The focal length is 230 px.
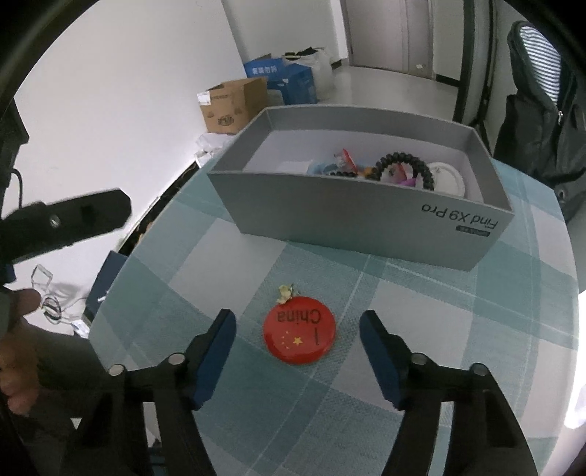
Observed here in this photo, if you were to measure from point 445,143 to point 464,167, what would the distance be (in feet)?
0.08

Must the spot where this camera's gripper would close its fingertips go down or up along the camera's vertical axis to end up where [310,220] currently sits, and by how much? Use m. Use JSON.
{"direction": "up", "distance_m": 0.057}

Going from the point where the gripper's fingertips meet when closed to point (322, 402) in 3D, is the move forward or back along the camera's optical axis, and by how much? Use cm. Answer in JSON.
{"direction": "back", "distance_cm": 2.4}

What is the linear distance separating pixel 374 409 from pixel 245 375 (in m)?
0.08

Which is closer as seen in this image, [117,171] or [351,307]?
[351,307]

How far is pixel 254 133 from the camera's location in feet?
0.54

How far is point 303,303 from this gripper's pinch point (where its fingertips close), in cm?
0.8

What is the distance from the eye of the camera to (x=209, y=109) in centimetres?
76.7

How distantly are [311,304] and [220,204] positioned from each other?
13.1cm

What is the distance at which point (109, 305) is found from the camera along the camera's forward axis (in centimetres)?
16.1

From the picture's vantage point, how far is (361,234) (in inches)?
5.25

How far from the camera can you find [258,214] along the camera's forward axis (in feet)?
0.48

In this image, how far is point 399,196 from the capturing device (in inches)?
3.88

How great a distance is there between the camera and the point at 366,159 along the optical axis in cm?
18.1

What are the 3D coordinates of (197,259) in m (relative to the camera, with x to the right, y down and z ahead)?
(-0.083, 0.005, 0.171)

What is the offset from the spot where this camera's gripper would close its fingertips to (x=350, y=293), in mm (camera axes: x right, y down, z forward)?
(31, -12, 8)

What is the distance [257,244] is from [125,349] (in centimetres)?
14.8

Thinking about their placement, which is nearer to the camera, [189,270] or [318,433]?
[318,433]

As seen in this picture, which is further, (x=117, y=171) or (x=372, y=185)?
(x=117, y=171)

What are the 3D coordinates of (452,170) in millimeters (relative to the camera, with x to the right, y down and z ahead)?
(124, -68, 143)

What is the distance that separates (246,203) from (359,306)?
0.10 meters

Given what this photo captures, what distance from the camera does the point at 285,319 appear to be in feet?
0.42

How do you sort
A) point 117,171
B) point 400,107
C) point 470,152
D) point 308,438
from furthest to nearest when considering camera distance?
point 400,107, point 117,171, point 470,152, point 308,438

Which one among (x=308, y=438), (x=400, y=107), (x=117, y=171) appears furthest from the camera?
(x=400, y=107)

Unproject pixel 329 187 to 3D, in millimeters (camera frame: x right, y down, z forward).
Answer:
(15, -33, 109)

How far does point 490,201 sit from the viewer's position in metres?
0.10

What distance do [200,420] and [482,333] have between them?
18.9 centimetres
